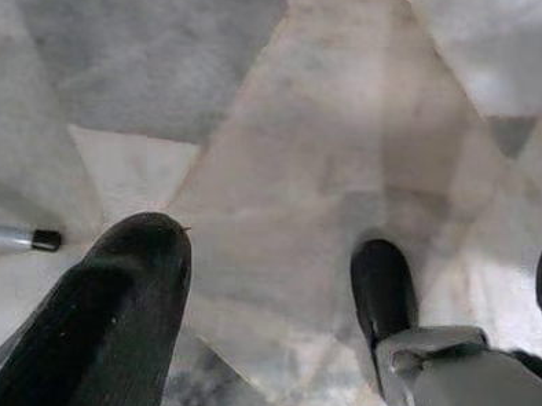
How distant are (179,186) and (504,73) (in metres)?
0.400

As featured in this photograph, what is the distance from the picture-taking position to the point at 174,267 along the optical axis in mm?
94

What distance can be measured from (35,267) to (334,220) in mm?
371

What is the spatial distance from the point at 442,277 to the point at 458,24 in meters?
0.291

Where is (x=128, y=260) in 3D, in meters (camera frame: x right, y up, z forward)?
(-0.020, -0.008, 0.082)

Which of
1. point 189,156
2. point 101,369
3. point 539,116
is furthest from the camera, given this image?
point 189,156

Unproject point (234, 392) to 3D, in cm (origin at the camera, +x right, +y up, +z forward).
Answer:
(-4.2, -22.2, 66.2)

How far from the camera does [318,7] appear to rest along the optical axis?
2.131 feet

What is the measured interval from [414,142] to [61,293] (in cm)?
59.6

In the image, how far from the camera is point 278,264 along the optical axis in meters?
0.656

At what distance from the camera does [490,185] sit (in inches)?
24.29

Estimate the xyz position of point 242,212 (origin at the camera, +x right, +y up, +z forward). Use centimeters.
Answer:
(-3.3, -1.1, 66.5)

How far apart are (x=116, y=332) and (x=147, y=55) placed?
0.658 m

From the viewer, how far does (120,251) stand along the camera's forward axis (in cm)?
8.5

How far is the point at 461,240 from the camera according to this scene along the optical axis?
62.2 centimetres

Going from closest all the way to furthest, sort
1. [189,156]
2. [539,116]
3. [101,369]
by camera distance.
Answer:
[101,369] → [539,116] → [189,156]

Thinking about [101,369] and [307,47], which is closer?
[101,369]

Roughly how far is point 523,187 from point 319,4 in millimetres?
316

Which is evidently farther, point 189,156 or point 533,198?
point 189,156

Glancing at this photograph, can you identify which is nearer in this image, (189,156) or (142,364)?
(142,364)

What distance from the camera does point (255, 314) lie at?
2.161ft

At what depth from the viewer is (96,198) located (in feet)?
2.295

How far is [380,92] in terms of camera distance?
638 millimetres
